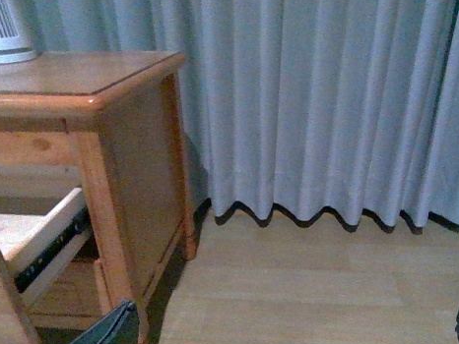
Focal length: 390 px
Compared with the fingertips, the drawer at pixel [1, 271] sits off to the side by 25.8 cm left.
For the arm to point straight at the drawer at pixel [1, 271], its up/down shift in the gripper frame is 15.2 cm down.
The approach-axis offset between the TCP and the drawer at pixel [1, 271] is 22.3 cm.
